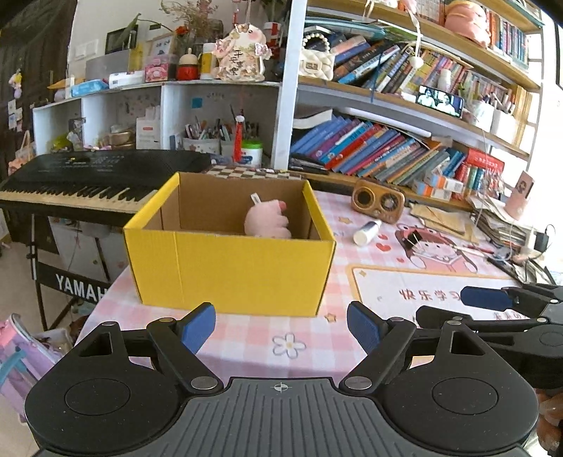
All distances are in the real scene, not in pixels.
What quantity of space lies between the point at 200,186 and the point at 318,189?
1.525ft

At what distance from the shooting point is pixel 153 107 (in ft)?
2.588

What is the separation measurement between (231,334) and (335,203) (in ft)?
1.634

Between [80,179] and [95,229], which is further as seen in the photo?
[95,229]

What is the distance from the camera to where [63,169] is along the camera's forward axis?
2.124 feet

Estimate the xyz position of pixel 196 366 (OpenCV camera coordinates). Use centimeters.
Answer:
(-2.4, 3.5, 6.6)

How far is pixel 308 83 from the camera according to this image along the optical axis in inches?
25.86

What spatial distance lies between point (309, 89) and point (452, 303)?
2.373 ft

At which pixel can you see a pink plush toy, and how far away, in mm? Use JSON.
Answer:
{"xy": [265, 219], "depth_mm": 421}

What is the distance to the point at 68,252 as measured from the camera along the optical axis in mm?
1028

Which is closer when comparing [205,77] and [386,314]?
[386,314]

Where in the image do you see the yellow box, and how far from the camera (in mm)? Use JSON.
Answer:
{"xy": [229, 268], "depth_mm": 284}

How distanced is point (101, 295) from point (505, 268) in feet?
4.280

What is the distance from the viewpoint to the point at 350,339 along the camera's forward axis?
0.310 m

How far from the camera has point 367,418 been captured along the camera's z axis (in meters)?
0.046

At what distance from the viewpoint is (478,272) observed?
48.2cm

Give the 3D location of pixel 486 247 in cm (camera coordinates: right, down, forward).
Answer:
(59.3, 1.3, 59.7)

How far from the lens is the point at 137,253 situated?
0.268 meters

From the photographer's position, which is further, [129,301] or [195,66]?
[195,66]
